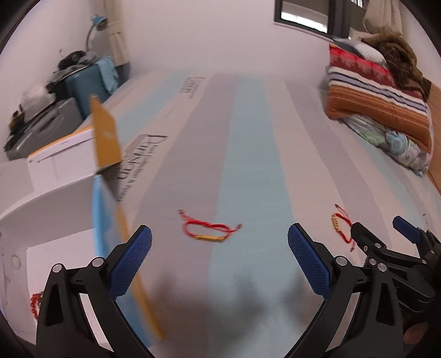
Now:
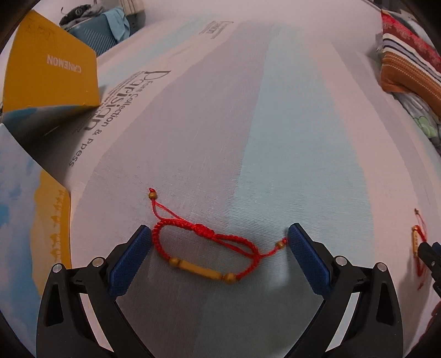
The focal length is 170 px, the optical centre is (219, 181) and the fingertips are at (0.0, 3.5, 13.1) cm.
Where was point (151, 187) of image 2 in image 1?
[178, 209]
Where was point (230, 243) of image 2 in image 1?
[217, 228]
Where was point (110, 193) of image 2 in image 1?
[156, 214]
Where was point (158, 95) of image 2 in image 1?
[165, 156]
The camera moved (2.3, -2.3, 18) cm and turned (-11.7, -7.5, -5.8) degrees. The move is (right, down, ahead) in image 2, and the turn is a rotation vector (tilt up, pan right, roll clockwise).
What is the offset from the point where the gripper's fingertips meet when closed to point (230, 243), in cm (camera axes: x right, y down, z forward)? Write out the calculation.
In image 1: (217, 228)
Lens distortion: small
Without the rotation = (217, 228) rotated by (11.7, 7.5, 5.8) degrees = (236, 193)
Shift in y = 193 - 243 = -50 px
Pixels from centre = 193 - 181 = 12 px
Depth = (focal length * move down - pixels from centre * move ahead) / shift = (170 * (-2.3) - 12 * 18) / (-50) = (-391 - 216) / (-50) = -607 / (-50) = 12.1 cm
Right of the camera: about 0.8 cm
Down from the camera: about 4.7 cm
From the fingertips = (right, down, depth) - fingertips = (0.8, 4.7, 12.1) - (0.0, 3.5, 13.1) = (0.8, 1.2, -1.0) cm
Between the fingers? yes
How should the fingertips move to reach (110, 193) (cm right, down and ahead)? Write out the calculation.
In image 1: (156, 214)
Lens distortion: too large to triangulate
Estimated depth: about 13.6 cm
Right of the camera: about -10.3 cm
Down from the camera: about 1.2 cm
From the fingertips = (right, down, depth) - fingertips = (-10.3, 1.2, 13.6) - (0.0, 3.5, 13.1) = (-10.3, -2.3, 0.5) cm
Between the fingers? no
